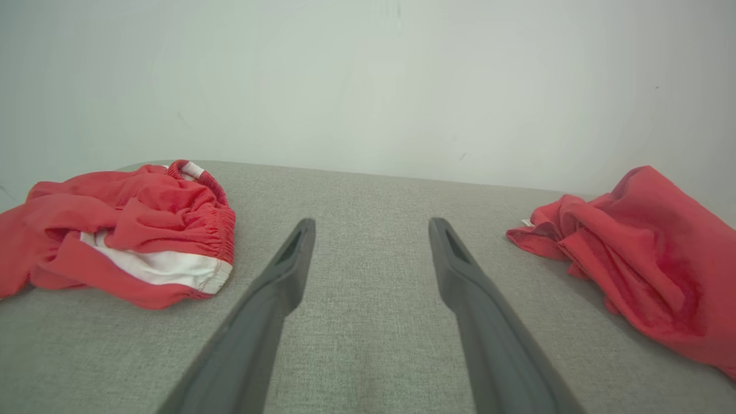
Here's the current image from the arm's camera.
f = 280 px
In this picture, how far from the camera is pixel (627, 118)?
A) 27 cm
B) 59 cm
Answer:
B) 59 cm
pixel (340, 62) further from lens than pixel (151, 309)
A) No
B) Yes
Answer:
B) Yes
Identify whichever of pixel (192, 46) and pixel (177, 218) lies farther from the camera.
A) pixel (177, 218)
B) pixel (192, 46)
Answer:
B) pixel (192, 46)
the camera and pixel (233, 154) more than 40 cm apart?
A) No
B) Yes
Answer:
B) Yes
